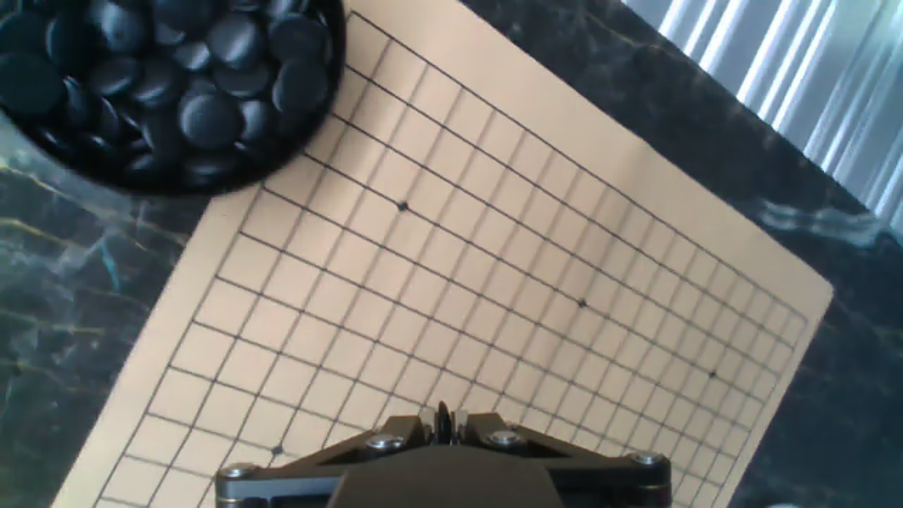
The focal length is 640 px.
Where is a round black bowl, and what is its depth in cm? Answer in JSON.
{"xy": [261, 155], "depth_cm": 25.8}
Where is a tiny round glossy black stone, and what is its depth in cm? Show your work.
Location: (212, 120)
Opposite edges: (211, 93), (211, 148)
Span in the image = 148 − 93 = 55 px
Physical span ≈ 2.1 cm
Depth = focal length × physical span / span in the image = 640 × 2.1 / 55 = 24.4 cm
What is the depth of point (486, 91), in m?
0.342
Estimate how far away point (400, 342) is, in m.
0.352
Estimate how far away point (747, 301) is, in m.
0.462
